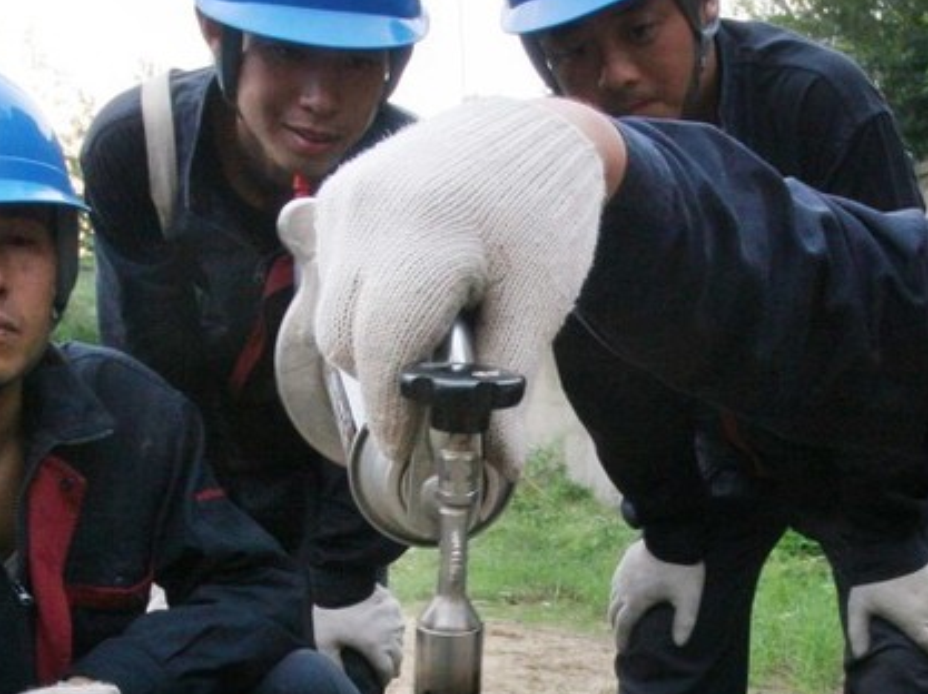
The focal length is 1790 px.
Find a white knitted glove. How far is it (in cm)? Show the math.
Position in the image: (455, 254)
Opposite edges: (363, 417), (546, 105)
Size in the image = sqrt((546 - 363)^2 + (417 - 105)^2) = 362 px
True size ≈ 20.1 cm
Distance from the camera = focal length * true size / size in the image = 1790 * 20.1 / 362 = 99.4 cm
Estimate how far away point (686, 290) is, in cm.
111.0
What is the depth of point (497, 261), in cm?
99.9
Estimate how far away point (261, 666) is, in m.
1.495
